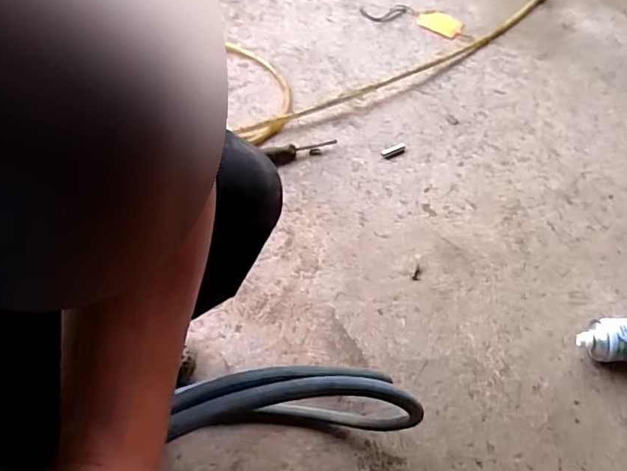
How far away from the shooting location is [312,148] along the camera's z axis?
95.8 centimetres

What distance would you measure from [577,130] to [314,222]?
0.580 metres

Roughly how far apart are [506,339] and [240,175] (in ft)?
1.659

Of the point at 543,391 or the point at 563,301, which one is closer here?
the point at 543,391

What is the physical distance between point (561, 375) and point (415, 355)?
0.727 ft

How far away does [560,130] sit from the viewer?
0.959 meters

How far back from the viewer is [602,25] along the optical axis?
1.135m

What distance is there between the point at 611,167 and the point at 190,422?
2.880ft

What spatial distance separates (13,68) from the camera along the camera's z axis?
32.3 centimetres

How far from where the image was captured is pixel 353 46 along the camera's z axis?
1135 mm

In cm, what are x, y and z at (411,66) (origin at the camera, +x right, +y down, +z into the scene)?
(21.9, -36.9, 107.8)

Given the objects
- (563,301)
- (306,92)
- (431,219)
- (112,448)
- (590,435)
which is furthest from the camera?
(306,92)

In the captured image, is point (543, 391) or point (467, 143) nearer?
point (543, 391)

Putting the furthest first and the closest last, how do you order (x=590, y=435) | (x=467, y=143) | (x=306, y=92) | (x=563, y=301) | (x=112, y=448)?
(x=306, y=92)
(x=467, y=143)
(x=563, y=301)
(x=590, y=435)
(x=112, y=448)

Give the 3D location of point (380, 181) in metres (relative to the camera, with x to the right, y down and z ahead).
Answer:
(0.129, -0.099, 0.917)

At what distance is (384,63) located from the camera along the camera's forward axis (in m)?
1.113

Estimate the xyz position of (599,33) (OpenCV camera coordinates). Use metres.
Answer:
(0.696, -0.495, 1.112)

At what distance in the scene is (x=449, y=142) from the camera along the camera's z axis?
962 millimetres

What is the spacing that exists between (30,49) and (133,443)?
0.226 meters

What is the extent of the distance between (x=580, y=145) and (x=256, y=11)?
802 millimetres

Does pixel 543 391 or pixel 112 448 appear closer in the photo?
pixel 112 448

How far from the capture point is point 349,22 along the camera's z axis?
1.182 meters

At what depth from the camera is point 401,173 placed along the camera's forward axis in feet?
3.032
